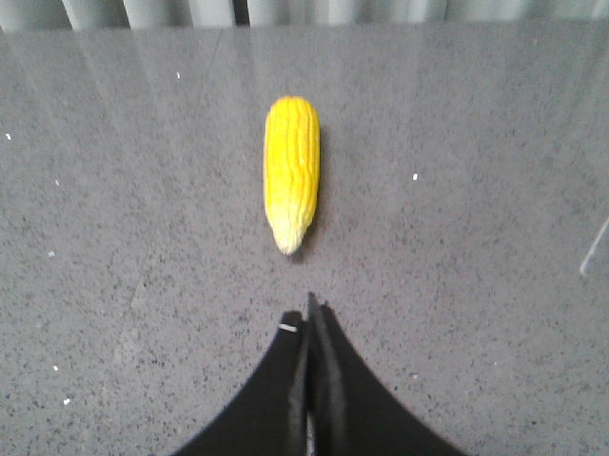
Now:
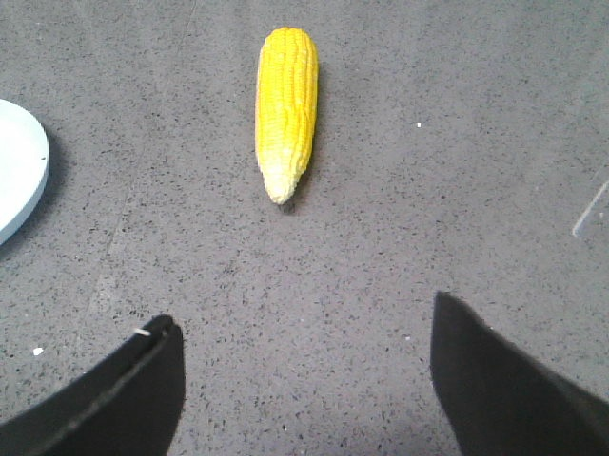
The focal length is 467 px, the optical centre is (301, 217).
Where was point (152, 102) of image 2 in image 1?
[169, 167]
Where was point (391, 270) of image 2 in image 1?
[396, 312]
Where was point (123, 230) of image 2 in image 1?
[144, 285]
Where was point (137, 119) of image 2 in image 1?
[156, 183]
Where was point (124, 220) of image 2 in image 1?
[145, 276]
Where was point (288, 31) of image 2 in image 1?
[291, 100]
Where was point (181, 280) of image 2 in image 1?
[198, 329]
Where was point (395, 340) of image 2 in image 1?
[403, 379]
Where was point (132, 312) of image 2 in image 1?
[154, 361]
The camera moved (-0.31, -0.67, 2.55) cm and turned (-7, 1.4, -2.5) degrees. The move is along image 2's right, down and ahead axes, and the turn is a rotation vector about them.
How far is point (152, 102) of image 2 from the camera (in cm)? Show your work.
In image 1: (169, 167)
Lens distortion: small
Corrected for the turn = (169, 167) rotated by (7, -1.4, 2.5) degrees = (157, 101)
Shift in x = 157 - 152 = 5 px, too small to triangulate
Depth ≈ 41.8 cm
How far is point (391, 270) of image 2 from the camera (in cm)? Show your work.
In image 1: (396, 312)
Lens distortion: small
Corrected for the turn = (396, 312) rotated by (7, -1.4, 2.5) degrees = (380, 257)
Shift in y = 257 - 270 = -13 px
Pixels from centre = 257 - 217 = 40 px
Depth = (focal length · move down - pixels from centre · move ahead) / shift = (467 · (-0.67) - 40 · 2.55) / (-13) = (-312.89 - 102) / (-13) = -414.89 / (-13) = 31.9 cm
